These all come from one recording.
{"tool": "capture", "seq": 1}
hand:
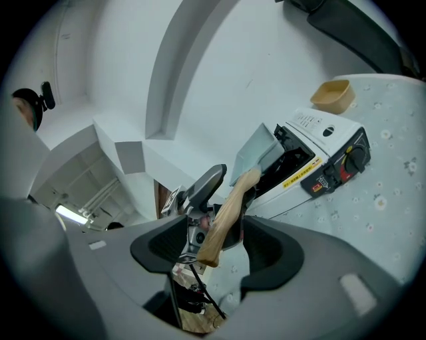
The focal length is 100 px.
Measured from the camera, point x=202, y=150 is 72.1 cm away.
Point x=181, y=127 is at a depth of 66.2 cm.
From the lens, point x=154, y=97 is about 47.3 cm away.
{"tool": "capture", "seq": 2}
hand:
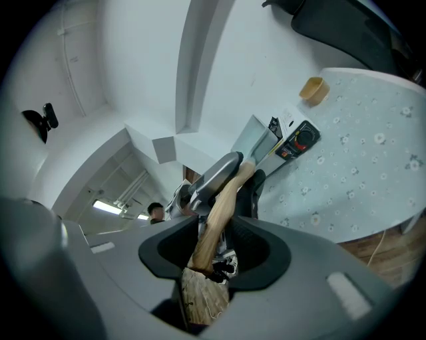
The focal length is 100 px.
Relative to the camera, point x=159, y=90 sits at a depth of 59.2 cm.
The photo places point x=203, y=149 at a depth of 86.5 cm.
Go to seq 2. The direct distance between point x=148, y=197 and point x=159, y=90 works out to 441.8 cm.
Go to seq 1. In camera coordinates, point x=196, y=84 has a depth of 45.7 cm.
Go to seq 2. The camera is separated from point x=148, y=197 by 378.7 cm.
